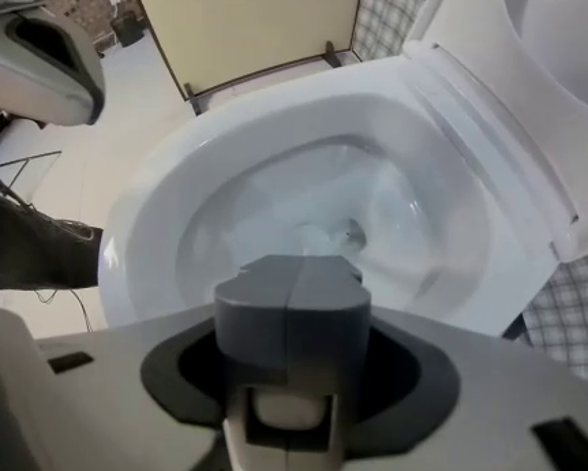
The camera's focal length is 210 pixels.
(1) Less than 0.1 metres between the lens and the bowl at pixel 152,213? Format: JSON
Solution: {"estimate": false}
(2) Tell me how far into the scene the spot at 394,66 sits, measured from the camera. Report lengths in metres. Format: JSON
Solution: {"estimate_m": 0.217}
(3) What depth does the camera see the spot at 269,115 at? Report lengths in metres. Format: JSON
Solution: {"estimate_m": 0.200}
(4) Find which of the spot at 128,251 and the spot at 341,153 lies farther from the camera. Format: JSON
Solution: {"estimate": "spot at 341,153"}
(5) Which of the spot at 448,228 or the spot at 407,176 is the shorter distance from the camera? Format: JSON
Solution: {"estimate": "spot at 448,228"}
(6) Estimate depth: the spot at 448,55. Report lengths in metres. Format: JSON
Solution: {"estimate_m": 0.174}
